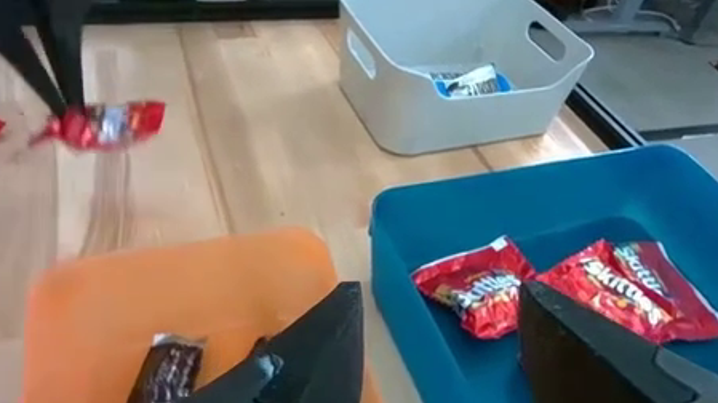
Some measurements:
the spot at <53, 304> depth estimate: 0.23 m
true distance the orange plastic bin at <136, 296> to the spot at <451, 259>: 0.19 m
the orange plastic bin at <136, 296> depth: 0.26 m
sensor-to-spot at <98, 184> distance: 0.36 m
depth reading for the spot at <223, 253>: 0.26 m
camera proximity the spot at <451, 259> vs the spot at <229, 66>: The spot at <451, 259>
